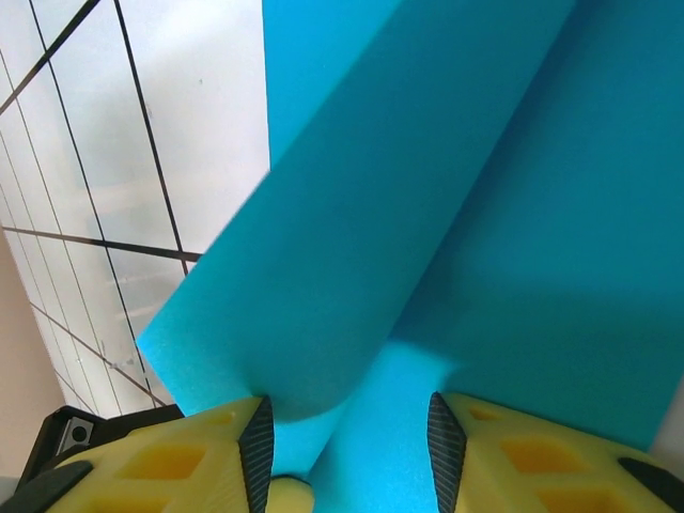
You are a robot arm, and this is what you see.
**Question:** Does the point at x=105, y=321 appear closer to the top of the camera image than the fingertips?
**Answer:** Yes.

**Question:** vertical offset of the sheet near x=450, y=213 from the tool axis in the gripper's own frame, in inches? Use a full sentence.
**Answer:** In the tool frame, the vertical correction needed to align with the sheet near x=450, y=213 is 1.8 inches up.

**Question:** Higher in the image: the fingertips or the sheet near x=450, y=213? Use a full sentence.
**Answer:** The sheet near x=450, y=213 is higher in the image.

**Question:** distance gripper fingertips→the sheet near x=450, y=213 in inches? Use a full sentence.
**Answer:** The sheet near x=450, y=213 sits 1.9 inches from the gripper's fingertips.

